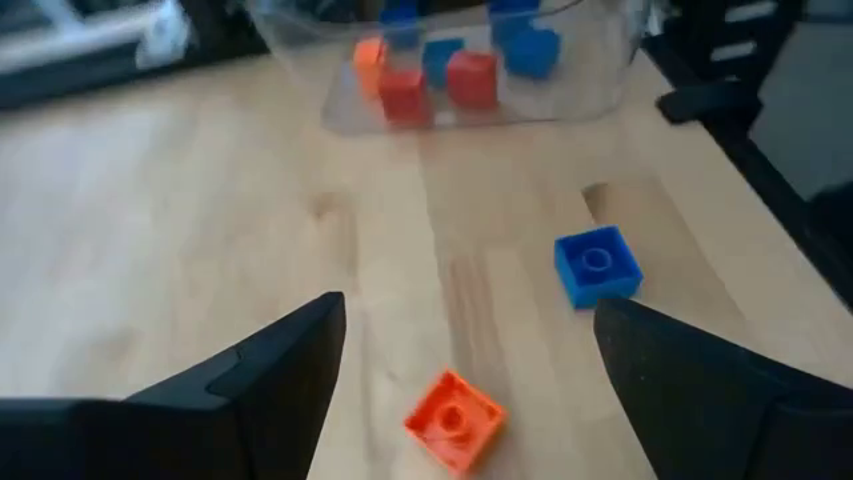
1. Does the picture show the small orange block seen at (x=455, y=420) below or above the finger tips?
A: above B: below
B
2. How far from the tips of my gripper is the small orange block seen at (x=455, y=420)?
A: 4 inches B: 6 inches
A
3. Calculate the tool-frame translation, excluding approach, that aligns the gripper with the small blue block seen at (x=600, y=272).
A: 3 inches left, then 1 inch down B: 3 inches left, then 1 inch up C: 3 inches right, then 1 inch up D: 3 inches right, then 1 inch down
D
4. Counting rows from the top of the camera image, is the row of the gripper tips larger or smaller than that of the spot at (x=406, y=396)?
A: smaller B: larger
A
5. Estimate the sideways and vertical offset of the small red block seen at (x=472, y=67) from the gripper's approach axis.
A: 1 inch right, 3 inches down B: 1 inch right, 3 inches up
B
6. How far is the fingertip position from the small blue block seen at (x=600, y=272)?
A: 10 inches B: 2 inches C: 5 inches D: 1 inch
C
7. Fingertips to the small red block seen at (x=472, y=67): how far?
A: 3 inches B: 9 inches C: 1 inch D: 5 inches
B
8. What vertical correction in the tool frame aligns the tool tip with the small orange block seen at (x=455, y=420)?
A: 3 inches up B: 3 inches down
B
